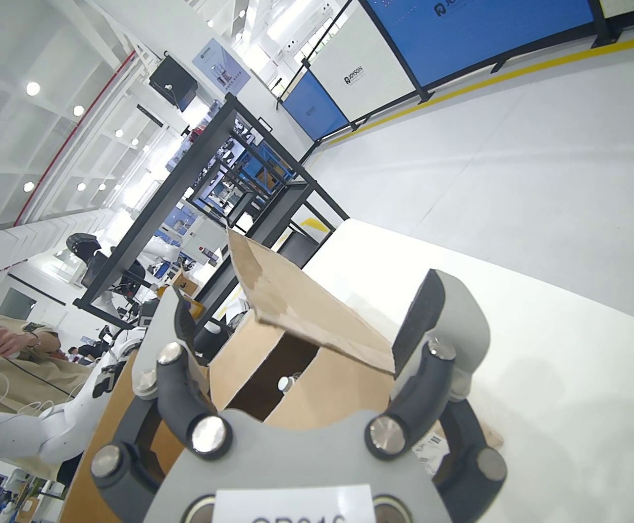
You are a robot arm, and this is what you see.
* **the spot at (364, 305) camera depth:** 0.45 metres
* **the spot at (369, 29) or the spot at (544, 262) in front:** The spot at (544, 262)
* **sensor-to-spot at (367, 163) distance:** 2.55 metres
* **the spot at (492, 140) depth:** 1.37 metres
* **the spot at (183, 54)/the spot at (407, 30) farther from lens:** The spot at (183, 54)
